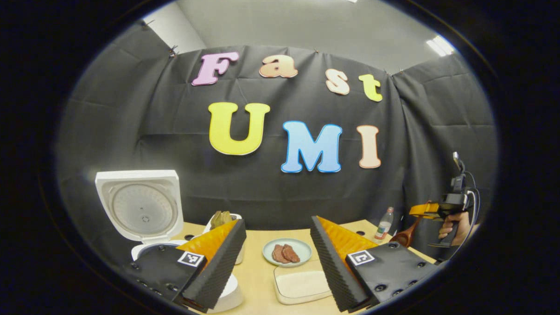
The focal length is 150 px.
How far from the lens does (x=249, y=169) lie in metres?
0.80

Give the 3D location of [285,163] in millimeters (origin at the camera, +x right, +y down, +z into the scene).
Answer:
(32, 41, 815)

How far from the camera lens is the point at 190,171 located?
0.75 metres

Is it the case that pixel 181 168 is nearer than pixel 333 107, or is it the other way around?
pixel 181 168

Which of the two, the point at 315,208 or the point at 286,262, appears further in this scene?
the point at 315,208

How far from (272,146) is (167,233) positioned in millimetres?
684

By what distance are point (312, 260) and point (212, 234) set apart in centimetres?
58.9

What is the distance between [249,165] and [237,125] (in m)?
0.27

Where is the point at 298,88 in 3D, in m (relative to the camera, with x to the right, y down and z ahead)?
(0.115, -0.483, 0.824)

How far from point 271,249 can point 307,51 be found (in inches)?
56.40

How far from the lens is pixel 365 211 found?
84.4 centimetres

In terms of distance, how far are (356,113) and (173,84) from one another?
1.28 m

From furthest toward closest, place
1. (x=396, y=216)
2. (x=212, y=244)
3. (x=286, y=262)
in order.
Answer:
1. (x=396, y=216)
2. (x=286, y=262)
3. (x=212, y=244)

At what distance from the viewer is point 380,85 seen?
31.67 inches

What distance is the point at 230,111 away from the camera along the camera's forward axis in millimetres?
783

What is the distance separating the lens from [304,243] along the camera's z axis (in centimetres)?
58.5

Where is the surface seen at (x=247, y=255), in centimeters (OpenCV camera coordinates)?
(-14.0, 49.3, 50.7)

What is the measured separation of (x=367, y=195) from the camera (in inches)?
32.75

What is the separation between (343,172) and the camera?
837 mm

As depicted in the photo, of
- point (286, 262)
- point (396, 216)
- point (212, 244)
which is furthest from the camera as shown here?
point (396, 216)

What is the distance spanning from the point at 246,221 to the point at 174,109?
0.93 metres

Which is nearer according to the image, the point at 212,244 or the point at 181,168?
the point at 212,244

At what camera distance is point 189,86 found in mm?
754
